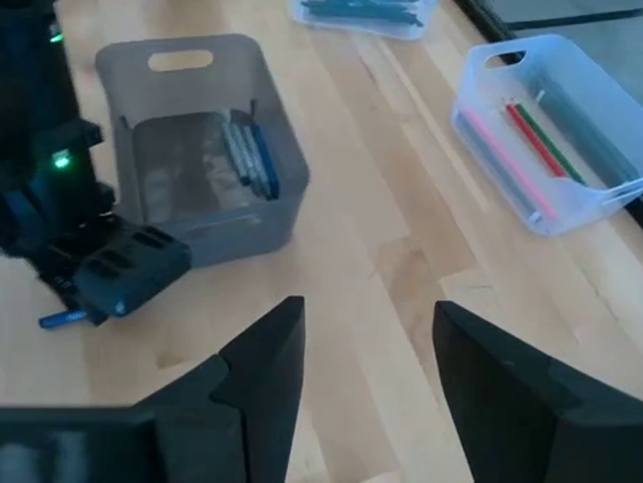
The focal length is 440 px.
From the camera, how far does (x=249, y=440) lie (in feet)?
0.204

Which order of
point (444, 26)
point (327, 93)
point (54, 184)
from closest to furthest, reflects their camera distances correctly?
point (54, 184), point (327, 93), point (444, 26)

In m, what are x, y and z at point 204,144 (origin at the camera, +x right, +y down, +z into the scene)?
(-0.115, -0.096, 0.432)

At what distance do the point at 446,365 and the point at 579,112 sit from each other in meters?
0.473

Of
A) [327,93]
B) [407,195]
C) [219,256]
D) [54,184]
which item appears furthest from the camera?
[327,93]

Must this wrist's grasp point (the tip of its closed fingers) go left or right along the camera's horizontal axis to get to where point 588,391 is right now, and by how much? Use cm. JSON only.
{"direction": "right", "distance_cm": 2.4}

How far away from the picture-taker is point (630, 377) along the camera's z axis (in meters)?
0.349

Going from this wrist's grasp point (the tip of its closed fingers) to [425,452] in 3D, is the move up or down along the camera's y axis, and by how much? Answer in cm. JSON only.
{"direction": "down", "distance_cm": 13.1}

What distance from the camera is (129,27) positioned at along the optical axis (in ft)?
1.689

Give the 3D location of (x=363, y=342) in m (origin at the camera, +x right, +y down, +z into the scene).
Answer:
(0.033, 0.079, 0.343)

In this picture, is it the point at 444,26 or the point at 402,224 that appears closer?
the point at 402,224

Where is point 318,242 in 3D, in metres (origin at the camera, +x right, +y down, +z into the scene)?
(-0.003, 0.000, 0.387)

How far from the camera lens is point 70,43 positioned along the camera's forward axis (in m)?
0.489

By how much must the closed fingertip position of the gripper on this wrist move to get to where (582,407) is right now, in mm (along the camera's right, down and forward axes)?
(21, 4, -53)

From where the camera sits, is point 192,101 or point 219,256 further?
point 192,101

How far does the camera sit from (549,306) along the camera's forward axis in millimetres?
377

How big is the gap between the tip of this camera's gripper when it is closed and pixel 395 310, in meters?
0.259

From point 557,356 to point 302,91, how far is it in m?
0.365

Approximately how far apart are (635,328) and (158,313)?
15.91 inches

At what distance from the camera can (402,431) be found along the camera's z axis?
0.311 meters

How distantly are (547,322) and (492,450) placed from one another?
0.334 metres

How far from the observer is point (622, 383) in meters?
0.346

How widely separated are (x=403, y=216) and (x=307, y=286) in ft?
0.389

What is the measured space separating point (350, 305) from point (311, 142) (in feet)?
0.594

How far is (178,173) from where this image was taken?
41.0cm

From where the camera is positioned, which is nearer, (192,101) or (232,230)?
(232,230)

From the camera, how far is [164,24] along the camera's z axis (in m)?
0.523
